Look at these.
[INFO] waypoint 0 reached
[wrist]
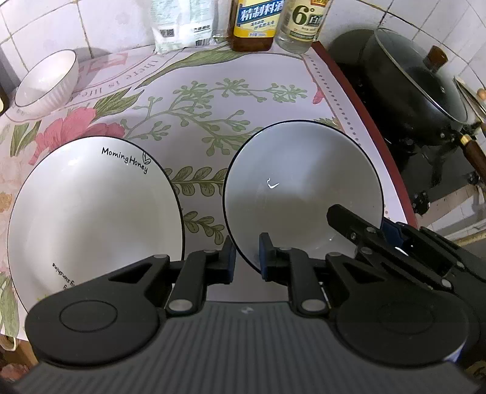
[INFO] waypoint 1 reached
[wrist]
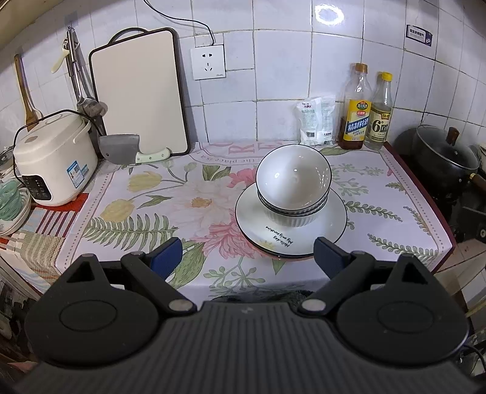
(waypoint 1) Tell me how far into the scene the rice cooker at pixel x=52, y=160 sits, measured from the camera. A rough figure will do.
That's 16 in.

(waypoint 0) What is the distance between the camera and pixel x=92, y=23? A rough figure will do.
Somewhere near 9 in.

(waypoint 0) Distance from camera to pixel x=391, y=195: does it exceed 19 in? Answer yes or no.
No.

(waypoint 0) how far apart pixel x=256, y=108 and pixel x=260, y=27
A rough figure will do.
Close to 6 in.

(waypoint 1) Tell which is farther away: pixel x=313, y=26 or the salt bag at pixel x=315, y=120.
I think the salt bag at pixel x=315, y=120.

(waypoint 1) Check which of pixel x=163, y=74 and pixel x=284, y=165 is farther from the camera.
Pixel x=163, y=74, it's more distant.

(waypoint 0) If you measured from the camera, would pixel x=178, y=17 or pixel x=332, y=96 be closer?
Pixel x=178, y=17, I think.

